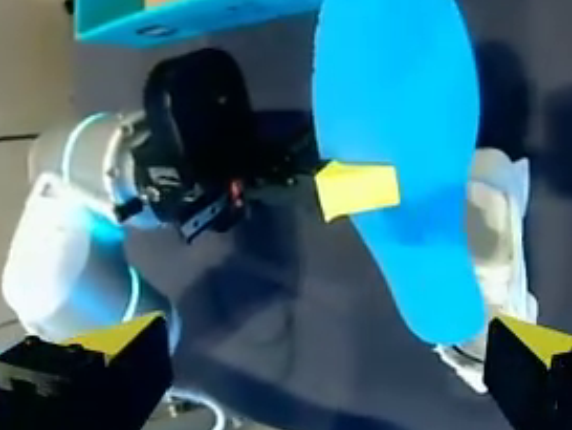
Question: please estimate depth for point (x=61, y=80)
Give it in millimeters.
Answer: Approximately 1719 millimeters.

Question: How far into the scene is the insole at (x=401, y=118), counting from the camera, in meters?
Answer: Approximately 0.207 meters.

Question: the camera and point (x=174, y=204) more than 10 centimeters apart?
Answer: Yes.

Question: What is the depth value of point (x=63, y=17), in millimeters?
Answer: Approximately 1653 millimeters.

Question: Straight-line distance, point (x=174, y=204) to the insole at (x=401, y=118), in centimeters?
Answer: Approximately 13.7 centimeters.

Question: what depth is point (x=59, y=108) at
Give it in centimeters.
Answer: Approximately 172.8 centimeters.

